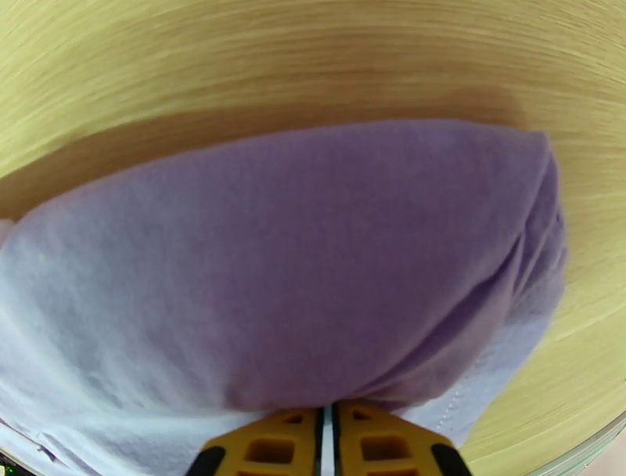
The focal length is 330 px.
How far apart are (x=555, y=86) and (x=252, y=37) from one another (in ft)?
0.211

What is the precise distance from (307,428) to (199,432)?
41 millimetres

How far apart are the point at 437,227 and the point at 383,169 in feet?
0.051

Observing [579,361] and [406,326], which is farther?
[579,361]

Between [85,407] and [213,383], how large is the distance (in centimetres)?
5.8

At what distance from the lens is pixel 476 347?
7.6cm

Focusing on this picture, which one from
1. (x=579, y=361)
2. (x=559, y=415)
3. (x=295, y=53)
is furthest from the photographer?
(x=559, y=415)

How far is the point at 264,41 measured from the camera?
47 mm

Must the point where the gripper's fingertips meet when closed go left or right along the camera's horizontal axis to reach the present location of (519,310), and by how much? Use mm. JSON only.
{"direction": "right", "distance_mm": 51}

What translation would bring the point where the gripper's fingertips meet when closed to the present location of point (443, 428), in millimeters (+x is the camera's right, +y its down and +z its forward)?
(42, 17, 10)

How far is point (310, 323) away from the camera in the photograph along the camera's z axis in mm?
66

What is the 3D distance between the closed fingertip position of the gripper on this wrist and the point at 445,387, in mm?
35

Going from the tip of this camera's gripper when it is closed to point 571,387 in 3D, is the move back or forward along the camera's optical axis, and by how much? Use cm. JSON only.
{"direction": "forward", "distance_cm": 2.3}

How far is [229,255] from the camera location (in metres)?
0.060

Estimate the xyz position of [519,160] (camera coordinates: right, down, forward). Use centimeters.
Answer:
(4.0, -1.8, 5.6)

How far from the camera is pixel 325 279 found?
6.3cm

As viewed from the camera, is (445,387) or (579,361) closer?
(445,387)

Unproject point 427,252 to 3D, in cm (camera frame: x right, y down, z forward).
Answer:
(2.1, 0.1, 6.2)

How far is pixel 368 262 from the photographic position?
6.2cm

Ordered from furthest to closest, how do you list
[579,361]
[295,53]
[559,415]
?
[559,415] → [579,361] → [295,53]

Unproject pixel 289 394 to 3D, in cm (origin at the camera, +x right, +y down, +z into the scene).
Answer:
(-0.8, 3.5, 7.3)

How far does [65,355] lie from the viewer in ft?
0.214

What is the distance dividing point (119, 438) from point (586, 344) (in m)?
0.190

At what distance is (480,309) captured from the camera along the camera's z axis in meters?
0.069

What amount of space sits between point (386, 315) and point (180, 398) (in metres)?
0.057

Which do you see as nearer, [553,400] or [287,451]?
[287,451]

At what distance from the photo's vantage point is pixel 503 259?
0.065 meters
